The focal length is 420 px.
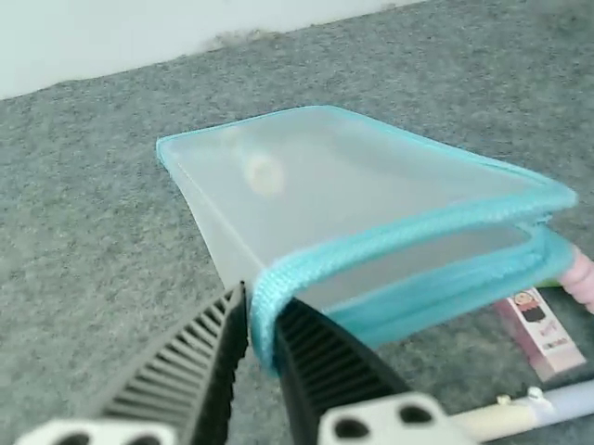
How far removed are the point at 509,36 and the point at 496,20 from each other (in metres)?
0.023

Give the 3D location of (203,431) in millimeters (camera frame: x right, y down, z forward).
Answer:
(-17, 38, 77)

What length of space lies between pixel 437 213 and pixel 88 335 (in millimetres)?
179

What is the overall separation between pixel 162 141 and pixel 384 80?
0.163m

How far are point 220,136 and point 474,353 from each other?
0.189m

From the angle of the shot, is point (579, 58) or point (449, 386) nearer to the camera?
point (449, 386)

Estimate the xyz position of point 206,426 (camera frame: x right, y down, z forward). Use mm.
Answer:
(-17, 38, 79)

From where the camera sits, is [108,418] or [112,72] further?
[112,72]

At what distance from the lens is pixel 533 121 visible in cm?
26.0

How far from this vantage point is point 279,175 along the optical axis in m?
0.229

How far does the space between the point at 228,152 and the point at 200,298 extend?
9.0 cm

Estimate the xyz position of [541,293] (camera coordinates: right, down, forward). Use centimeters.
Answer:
(11.5, 3.2, 19.7)

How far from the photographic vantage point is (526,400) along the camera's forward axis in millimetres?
167

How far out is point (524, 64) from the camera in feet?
0.961

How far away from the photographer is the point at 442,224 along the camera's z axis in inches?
4.88

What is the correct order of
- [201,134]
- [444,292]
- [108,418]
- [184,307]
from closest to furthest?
[108,418]
[444,292]
[184,307]
[201,134]

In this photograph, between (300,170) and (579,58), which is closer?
(300,170)

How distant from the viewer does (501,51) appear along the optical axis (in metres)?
0.305

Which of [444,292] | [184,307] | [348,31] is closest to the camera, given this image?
[444,292]

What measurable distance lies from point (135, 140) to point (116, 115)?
0.119 feet

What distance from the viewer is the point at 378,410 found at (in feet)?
0.243

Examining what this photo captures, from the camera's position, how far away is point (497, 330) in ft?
0.621

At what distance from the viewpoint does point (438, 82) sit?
0.968 ft
